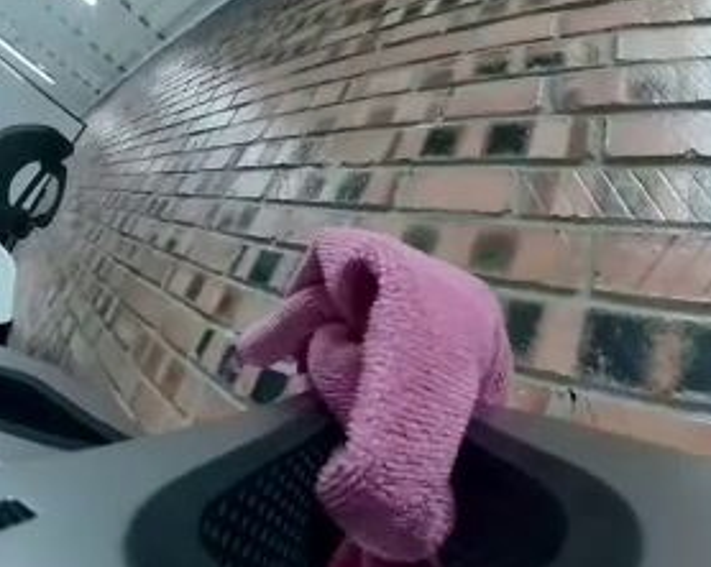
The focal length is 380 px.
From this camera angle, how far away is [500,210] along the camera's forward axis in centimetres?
32.0

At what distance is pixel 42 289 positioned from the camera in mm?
1248

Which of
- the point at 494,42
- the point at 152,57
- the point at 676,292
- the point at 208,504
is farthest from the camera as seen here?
the point at 152,57

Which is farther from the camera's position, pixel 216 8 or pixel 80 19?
pixel 80 19

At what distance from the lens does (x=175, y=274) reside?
24.70 inches

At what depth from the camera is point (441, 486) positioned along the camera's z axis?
88mm

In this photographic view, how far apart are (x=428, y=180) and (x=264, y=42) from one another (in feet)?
2.753

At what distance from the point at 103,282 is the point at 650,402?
3.258 feet

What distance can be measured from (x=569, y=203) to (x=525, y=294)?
8.6 centimetres

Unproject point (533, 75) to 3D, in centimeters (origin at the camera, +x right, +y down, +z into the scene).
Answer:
(19.2, -22.2, 34.9)

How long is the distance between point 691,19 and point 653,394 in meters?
0.374

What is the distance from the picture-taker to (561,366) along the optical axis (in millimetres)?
249

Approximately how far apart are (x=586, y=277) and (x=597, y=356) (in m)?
0.059

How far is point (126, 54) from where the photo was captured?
3.251 metres

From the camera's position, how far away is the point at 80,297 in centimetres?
90.3

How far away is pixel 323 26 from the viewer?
0.729 meters

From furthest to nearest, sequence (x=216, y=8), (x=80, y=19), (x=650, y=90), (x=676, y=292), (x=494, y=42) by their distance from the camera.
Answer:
(x=80, y=19)
(x=216, y=8)
(x=494, y=42)
(x=650, y=90)
(x=676, y=292)

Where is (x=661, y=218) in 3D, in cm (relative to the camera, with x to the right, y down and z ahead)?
(22.6, -4.0, 23.3)

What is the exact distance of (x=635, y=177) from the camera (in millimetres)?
253

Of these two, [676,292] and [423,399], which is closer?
[423,399]

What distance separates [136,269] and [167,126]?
58.9 centimetres

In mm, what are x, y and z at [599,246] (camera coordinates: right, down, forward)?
(183, -22, 257)

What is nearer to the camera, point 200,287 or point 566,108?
point 566,108
